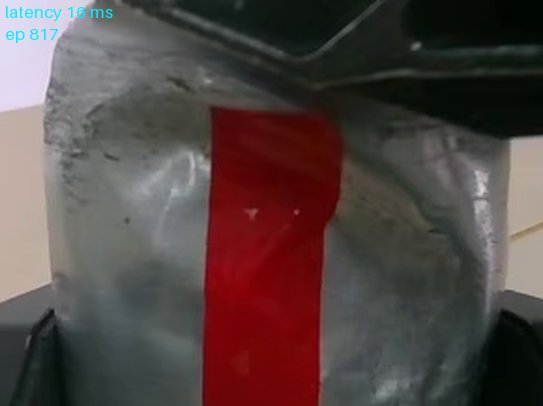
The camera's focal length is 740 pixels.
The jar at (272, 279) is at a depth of 68 millimeters.
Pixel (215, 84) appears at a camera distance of 67 millimeters.
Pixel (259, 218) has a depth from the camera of 68 millimeters.
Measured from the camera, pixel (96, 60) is 70 millimeters away.
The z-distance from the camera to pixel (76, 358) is 78 millimeters.
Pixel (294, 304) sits 69 millimeters from the camera.
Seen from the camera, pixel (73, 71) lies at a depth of 71 millimeters.
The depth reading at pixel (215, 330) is 70 millimeters.
